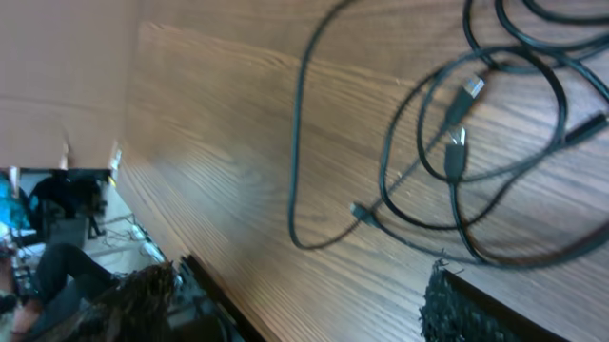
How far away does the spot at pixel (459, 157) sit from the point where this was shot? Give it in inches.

It's roughly 9.9 in from the lens.

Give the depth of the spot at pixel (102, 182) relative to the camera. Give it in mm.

I'd estimate 3648 mm.

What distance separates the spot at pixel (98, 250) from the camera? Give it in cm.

Around 344.5 cm.

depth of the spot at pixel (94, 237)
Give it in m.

Somewhere near 3.584 m.

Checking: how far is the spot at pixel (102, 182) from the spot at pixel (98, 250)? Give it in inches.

Close to 30.8 in.

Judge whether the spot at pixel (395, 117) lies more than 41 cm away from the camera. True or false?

false

